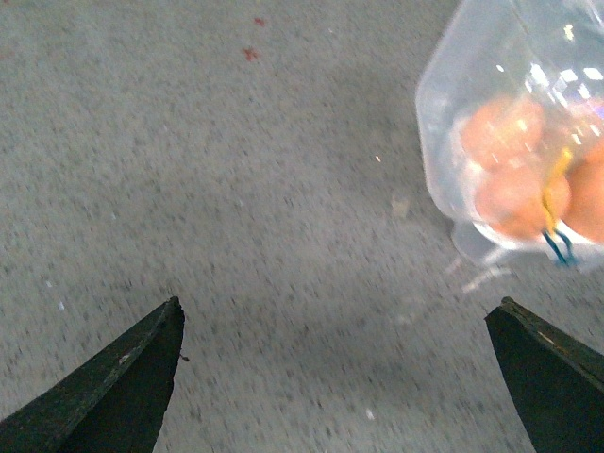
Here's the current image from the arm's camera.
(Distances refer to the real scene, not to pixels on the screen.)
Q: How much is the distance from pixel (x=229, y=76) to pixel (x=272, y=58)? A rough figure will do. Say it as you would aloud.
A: Forty-two millimetres.
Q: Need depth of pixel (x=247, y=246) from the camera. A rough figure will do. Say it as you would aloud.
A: Two hundred thirty-two millimetres.
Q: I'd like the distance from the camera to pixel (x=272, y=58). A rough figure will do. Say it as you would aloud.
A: Three hundred twenty-three millimetres.
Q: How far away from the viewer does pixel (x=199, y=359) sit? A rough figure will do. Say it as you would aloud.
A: One hundred ninety-nine millimetres.
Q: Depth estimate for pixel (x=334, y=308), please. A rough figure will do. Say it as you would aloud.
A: Two hundred fourteen millimetres.
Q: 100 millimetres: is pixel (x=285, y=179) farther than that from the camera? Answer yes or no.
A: Yes.
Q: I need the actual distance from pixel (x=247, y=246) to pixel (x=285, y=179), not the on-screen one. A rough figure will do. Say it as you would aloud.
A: Fifty-six millimetres.
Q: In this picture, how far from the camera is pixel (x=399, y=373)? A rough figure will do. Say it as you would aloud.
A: One hundred ninety-seven millimetres.
